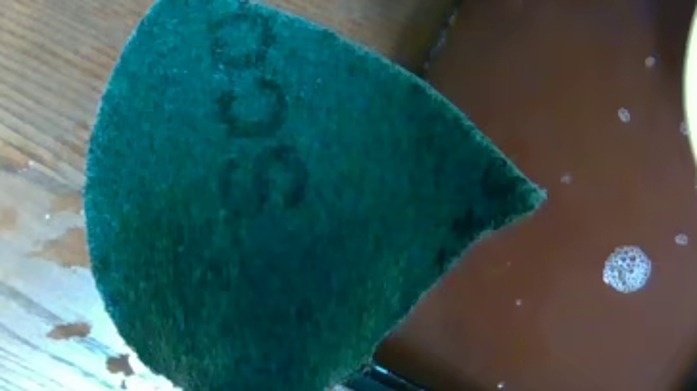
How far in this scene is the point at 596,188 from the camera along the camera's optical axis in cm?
30.8

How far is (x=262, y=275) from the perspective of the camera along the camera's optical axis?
72 mm

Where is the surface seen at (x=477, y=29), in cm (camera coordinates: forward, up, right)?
(30.0, 7.6, 5.7)

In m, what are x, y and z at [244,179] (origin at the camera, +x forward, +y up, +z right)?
(0.073, 0.002, -0.012)

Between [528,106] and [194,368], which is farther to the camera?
[528,106]

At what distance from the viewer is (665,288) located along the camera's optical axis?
0.31m

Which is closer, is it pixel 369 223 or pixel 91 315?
pixel 369 223

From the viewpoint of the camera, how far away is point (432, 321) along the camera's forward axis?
30.7cm

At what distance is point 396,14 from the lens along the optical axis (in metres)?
0.30

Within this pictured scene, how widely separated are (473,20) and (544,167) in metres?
0.08

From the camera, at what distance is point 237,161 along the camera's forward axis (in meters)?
0.07

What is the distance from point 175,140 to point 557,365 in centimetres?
28.0

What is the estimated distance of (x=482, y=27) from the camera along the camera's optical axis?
0.30 meters

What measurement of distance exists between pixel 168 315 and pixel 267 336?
1.3 cm

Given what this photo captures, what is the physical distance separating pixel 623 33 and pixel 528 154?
6.8cm

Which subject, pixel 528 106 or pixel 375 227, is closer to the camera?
pixel 375 227

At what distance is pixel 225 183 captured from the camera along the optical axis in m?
0.07

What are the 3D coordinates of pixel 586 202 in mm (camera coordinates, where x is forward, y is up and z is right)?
(308, -3, 108)

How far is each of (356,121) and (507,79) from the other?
0.784 feet

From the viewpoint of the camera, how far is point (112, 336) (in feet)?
1.00

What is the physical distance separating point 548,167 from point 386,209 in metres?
0.25
